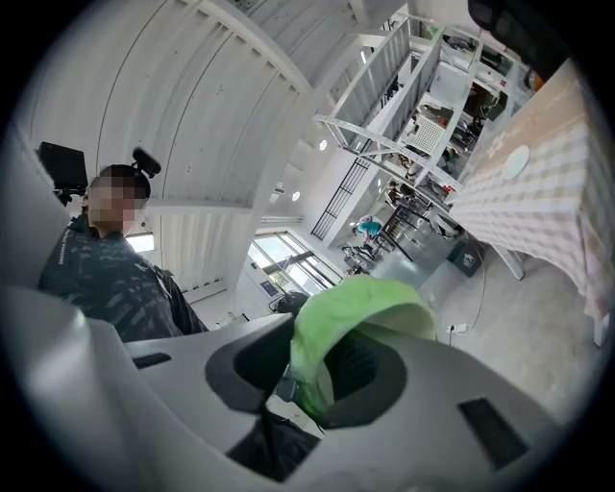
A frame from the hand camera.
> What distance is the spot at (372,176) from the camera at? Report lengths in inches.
Around 228 in.
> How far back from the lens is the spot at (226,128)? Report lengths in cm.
Around 125 cm.
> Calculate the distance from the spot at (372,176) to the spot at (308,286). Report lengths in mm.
Around 5328 mm.
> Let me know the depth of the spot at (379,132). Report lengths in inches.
Around 32 in.
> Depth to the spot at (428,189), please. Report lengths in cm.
Around 117 cm.
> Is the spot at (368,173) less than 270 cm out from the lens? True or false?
False.
